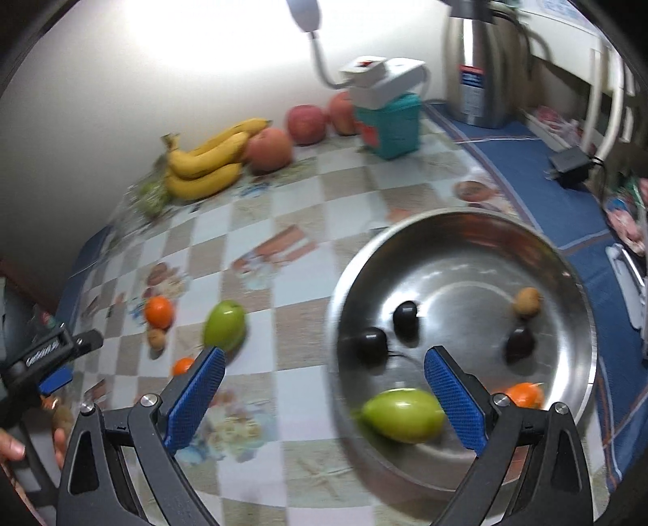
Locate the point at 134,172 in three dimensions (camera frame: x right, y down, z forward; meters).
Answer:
(-0.465, -0.262, 0.443)

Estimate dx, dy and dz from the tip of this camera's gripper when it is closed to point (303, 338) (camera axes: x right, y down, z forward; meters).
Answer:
(-0.018, 0.016, 0.082)

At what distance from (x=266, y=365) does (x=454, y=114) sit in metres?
0.500

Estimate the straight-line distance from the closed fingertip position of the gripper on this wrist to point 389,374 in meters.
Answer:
0.079

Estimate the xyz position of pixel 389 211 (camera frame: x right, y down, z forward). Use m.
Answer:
(0.073, -0.072, 0.256)

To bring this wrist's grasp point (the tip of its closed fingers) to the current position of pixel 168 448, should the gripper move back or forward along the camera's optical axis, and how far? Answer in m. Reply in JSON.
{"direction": "back", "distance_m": 0.080}

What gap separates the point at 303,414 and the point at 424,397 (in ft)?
0.313

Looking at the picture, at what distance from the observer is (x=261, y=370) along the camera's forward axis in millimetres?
204

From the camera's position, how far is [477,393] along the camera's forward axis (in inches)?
2.71

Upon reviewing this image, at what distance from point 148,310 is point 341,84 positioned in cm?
33.6

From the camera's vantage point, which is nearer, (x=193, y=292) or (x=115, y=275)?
(x=193, y=292)

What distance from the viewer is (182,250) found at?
0.322 metres

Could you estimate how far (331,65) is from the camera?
321 mm

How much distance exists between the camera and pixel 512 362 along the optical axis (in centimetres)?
14.9

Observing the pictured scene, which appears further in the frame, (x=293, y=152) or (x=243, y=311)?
(x=293, y=152)

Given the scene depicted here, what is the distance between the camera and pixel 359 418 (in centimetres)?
14.4

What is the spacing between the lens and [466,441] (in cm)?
6.1

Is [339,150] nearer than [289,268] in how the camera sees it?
No

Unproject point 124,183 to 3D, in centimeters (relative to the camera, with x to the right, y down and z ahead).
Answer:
(-51.4, -24.6, 45.6)

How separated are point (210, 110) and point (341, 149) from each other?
0.946ft

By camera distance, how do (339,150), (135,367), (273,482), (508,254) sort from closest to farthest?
1. (273,482)
2. (508,254)
3. (135,367)
4. (339,150)

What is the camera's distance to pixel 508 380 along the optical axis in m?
0.144

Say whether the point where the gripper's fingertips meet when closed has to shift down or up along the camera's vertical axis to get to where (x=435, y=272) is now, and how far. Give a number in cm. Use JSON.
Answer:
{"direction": "up", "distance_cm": 4.1}

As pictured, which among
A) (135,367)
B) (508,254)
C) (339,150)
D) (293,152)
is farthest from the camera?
(293,152)

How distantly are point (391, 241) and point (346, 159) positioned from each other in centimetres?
19.1

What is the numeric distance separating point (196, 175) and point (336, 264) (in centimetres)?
30.1

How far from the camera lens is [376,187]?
0.927 ft
